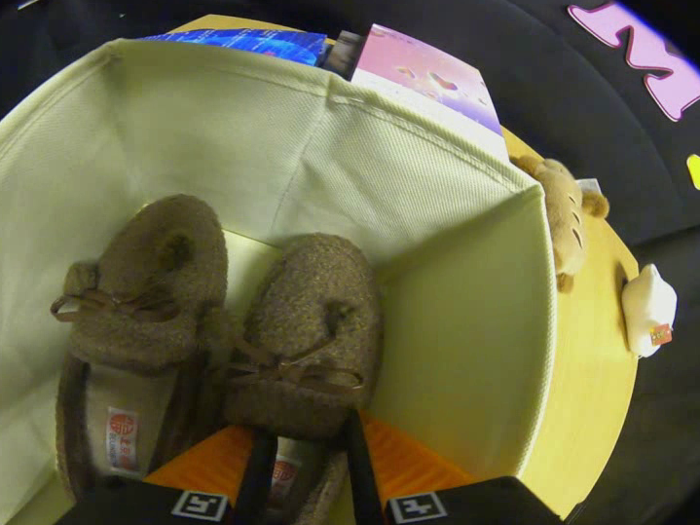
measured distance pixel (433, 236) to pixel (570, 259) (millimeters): 286
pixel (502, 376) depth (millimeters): 105
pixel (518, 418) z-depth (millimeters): 89
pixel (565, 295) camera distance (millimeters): 388
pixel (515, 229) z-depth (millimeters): 126
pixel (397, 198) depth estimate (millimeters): 141
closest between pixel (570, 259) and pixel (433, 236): pixel (433, 236)
